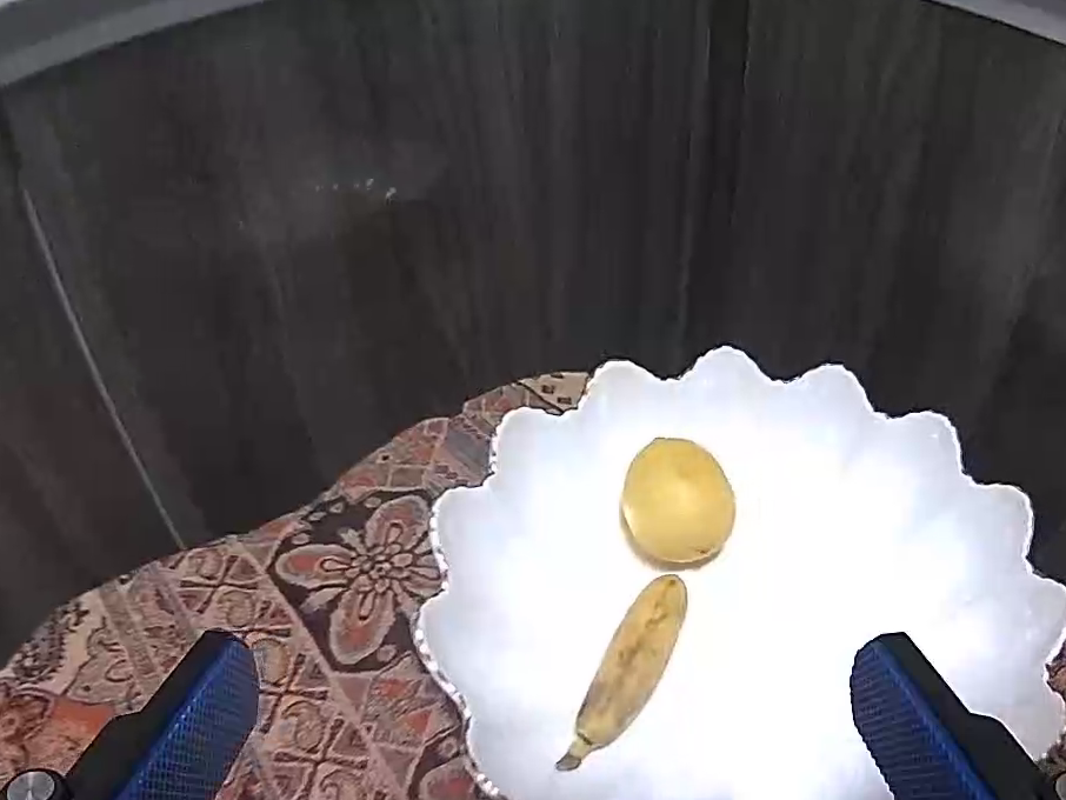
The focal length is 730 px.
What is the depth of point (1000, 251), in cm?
35.0
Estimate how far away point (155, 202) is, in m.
0.31
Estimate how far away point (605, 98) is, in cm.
44.6
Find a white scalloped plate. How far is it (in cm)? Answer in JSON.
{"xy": [741, 793], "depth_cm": 26.9}
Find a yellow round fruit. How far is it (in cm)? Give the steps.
Pixel: (677, 495)
Endpoints: (678, 438), (678, 566)
Size in the image = 566 - 438 = 128 px
Actual size ≈ 6.2 cm
Distance from the camera = focal length · actual size / size in the image = 730 · 6.2 / 128 = 35.4 cm
